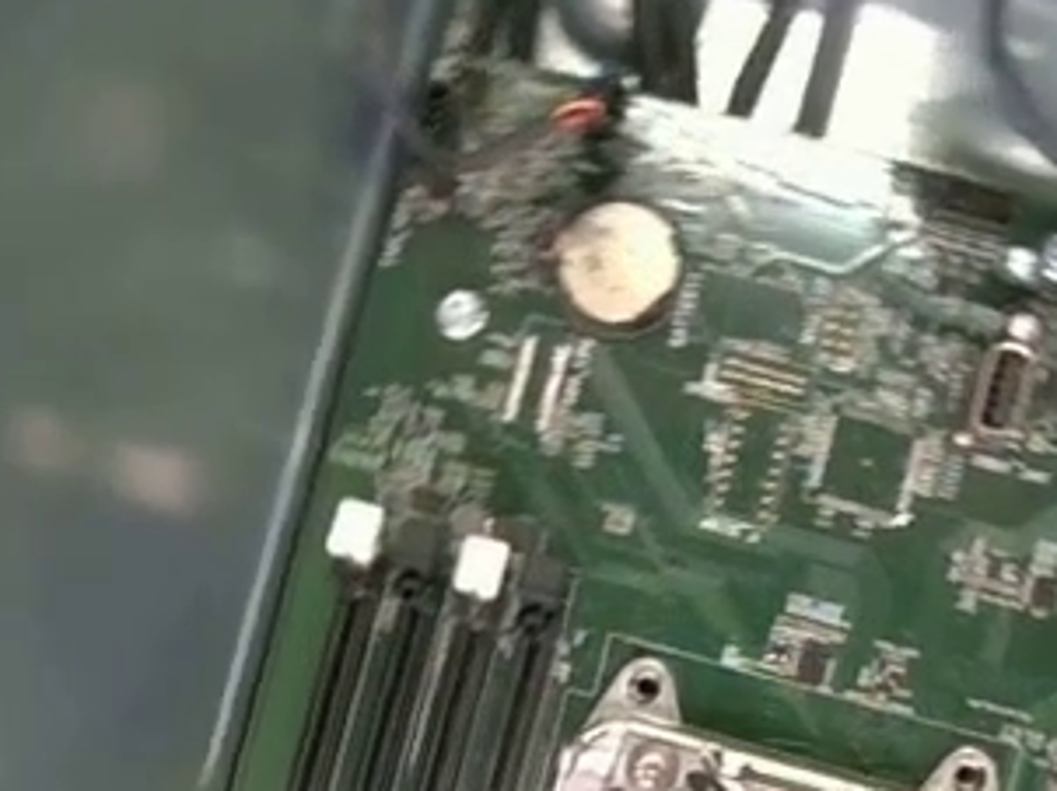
Q: Does the coin battery need to move down or up in the image so that it reaches the cpu cover at (761, 789)?
A: down
Q: Is the coin battery narrow enough for a 0.01 meters grip? Reply YES or NO.
A: NO
Q: left or right: which way should the cpu cover at (761, 789) move to be centred horizontally in the shot?
A: left
